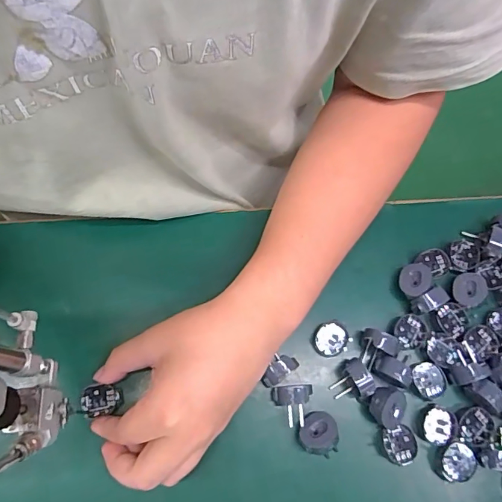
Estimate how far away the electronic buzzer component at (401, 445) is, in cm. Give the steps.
Opposite edges: (400, 423), (400, 466)
True span ≈ 3.2 cm
Span in pixels = 466 − 423 = 43 px
Focal length ≈ 440 px
Distance from the camera = focal length × true span ÷ span in pixels = 440 × 3.2 ÷ 43 = 32.7 cm
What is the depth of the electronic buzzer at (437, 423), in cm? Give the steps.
Opposite edges: (438, 405), (438, 446)
True span ≈ 3.1 cm
Span in pixels = 446 − 405 = 41 px
Distance from the camera = focal length × true span ÷ span in pixels = 440 × 3.1 ÷ 41 = 33.3 cm
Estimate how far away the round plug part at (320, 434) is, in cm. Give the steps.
Opposite edges: (318, 410), (318, 455)
True span ≈ 3.4 cm
Span in pixels = 455 − 410 = 45 px
Distance from the camera = focal length × true span ÷ span in pixels = 440 × 3.4 ÷ 45 = 33.2 cm
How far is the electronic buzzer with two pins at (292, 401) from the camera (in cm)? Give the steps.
Opposite edges: (291, 384), (291, 428)
True span ≈ 3.3 cm
Span in pixels = 428 − 384 = 44 px
Distance from the camera = focal length × true span ÷ span in pixels = 440 × 3.3 ÷ 44 = 33.0 cm
